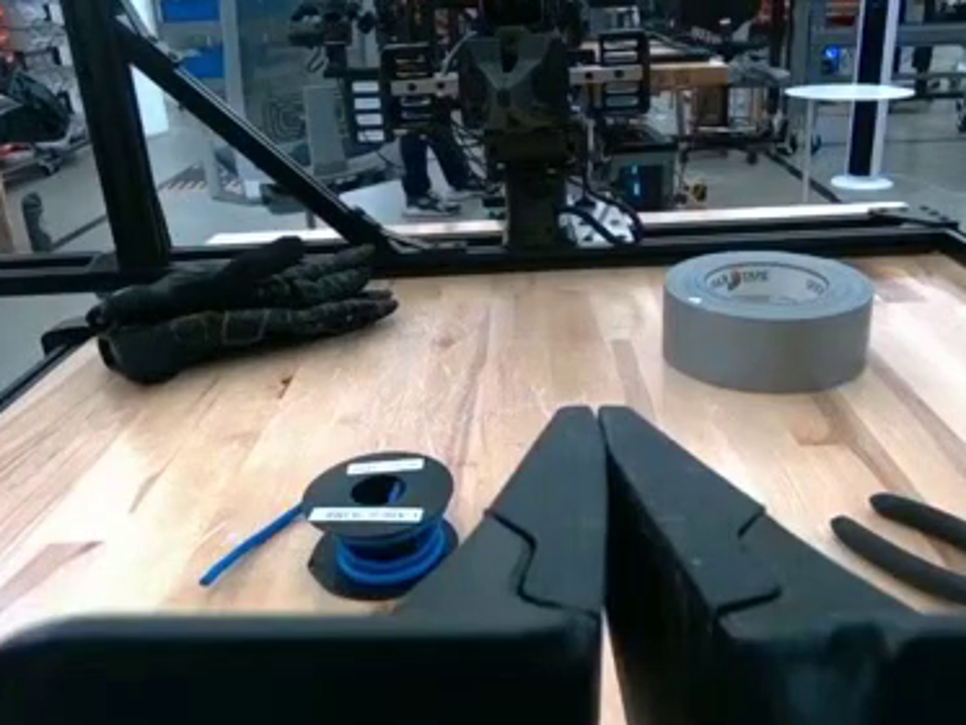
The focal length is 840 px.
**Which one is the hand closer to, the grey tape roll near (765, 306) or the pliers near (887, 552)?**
the pliers

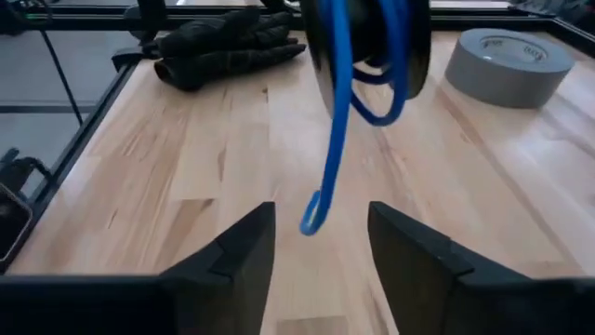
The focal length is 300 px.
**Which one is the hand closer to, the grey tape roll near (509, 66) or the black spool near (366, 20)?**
the black spool

